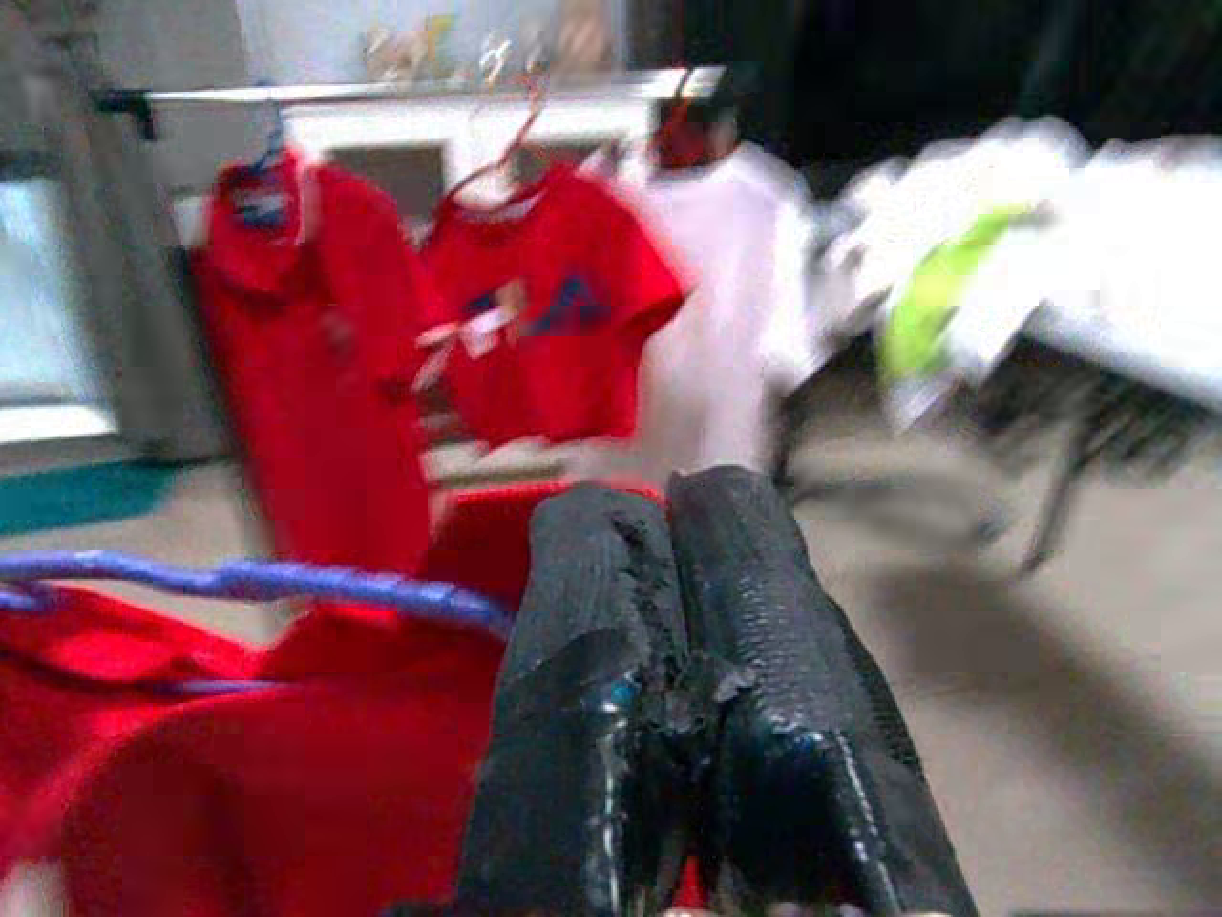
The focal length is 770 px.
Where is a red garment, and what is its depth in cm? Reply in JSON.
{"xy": [558, 287], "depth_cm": 93.7}
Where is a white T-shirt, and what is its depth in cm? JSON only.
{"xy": [732, 220], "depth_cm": 95.2}
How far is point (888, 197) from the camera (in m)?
0.86
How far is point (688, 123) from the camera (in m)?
0.95
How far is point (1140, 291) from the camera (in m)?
0.63
